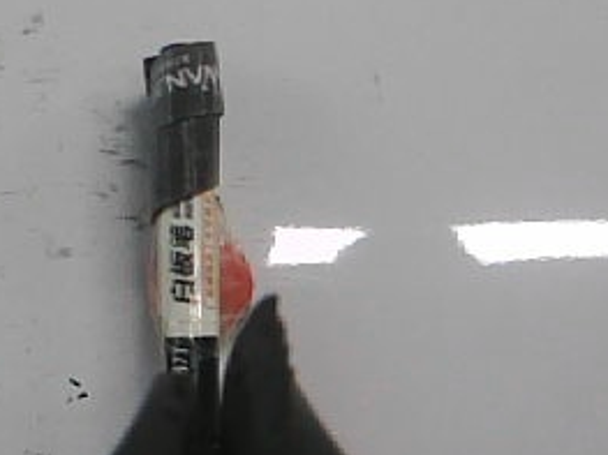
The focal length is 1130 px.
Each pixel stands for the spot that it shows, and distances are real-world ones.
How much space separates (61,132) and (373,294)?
0.335 ft

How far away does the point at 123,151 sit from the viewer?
1.073ft

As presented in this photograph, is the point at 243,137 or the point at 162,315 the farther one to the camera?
the point at 243,137

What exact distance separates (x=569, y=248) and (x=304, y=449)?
249 mm

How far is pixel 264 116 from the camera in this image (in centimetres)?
33.2

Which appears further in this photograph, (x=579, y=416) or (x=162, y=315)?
(x=579, y=416)

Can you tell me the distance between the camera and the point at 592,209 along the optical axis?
0.339m

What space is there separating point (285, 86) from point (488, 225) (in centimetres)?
7.2

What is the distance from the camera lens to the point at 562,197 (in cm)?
33.9

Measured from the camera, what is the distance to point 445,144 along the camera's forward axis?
337mm

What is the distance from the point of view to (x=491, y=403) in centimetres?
33.0

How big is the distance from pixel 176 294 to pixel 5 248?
5.7cm

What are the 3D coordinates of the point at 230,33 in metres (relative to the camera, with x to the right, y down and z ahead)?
(-0.022, -0.058, 0.333)

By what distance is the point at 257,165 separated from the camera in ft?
1.085

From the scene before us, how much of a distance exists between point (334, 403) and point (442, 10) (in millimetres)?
120

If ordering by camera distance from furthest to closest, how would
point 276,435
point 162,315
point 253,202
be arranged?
point 253,202
point 162,315
point 276,435

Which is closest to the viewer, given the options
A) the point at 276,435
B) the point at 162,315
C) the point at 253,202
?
the point at 276,435

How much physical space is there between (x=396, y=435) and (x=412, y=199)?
68 millimetres

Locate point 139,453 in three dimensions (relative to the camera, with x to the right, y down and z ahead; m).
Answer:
(-0.015, 0.021, 0.104)

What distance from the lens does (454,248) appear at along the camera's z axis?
0.334 meters

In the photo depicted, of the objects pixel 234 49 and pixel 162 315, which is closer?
pixel 162 315

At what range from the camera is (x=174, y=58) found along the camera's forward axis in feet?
1.009

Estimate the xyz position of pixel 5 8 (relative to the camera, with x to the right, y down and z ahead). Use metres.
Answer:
(-0.088, -0.065, 0.327)
